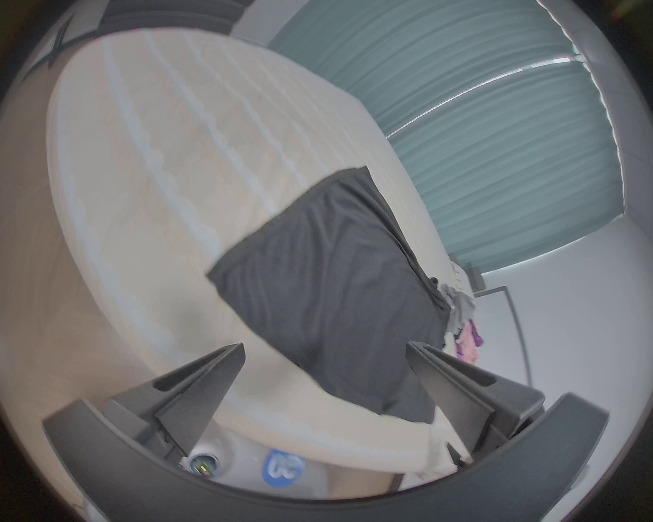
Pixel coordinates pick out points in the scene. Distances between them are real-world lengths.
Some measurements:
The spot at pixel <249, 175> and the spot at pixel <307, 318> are 15.8 centimeters apart.
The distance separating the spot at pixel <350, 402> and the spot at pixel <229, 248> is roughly 20.8 centimeters.
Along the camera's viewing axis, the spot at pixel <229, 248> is 13.3 centimeters out.
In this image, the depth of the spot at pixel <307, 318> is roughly 16.0 centimeters.
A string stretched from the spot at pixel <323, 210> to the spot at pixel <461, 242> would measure 191.0 centimeters.
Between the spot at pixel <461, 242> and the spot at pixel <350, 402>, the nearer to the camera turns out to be the spot at pixel <350, 402>.
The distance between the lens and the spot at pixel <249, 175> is 16.5 centimeters.
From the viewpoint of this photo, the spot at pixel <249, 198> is 15.8 centimeters away.
